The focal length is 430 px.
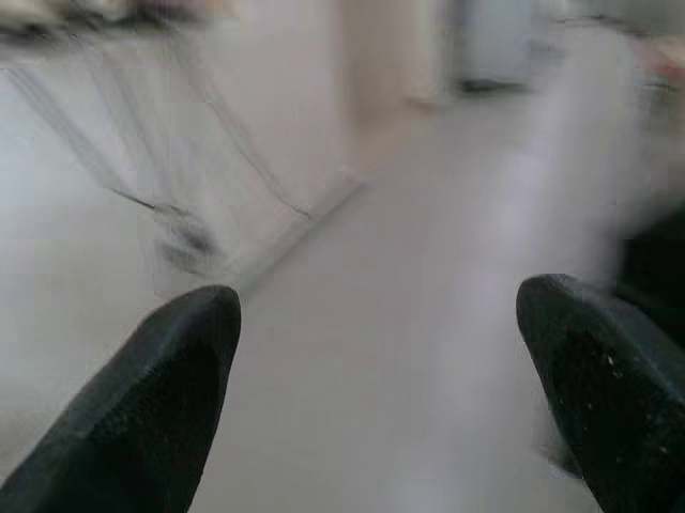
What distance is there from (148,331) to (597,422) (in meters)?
0.078

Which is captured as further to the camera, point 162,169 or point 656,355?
point 162,169

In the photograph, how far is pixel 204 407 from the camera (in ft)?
0.255

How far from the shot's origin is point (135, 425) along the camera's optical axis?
0.062 meters

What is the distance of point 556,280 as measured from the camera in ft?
0.300

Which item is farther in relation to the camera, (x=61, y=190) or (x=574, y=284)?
(x=61, y=190)

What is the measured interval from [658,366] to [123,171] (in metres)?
1.015

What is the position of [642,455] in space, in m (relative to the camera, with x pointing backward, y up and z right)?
(-0.064, -0.030, 0.043)

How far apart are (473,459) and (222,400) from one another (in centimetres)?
84.3

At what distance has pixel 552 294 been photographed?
0.284 ft

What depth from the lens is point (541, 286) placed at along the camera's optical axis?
9.3 cm

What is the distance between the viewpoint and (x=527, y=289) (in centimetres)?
10.1

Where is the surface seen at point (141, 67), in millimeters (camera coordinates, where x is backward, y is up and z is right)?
(-919, 395, -439)

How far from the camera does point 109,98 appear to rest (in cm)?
87.2

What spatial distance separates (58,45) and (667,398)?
101.8 centimetres

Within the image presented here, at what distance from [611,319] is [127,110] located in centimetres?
102.3

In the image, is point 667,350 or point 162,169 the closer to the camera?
point 667,350

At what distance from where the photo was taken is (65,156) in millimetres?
818

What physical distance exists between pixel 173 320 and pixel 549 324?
71 millimetres

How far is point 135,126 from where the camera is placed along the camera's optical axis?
0.923m

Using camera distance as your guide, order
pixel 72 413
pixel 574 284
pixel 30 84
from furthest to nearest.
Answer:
pixel 30 84, pixel 574 284, pixel 72 413

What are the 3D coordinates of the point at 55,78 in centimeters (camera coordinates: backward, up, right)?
(-79.4, 32.2, -54.0)

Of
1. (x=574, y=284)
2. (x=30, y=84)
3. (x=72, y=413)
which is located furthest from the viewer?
(x=30, y=84)
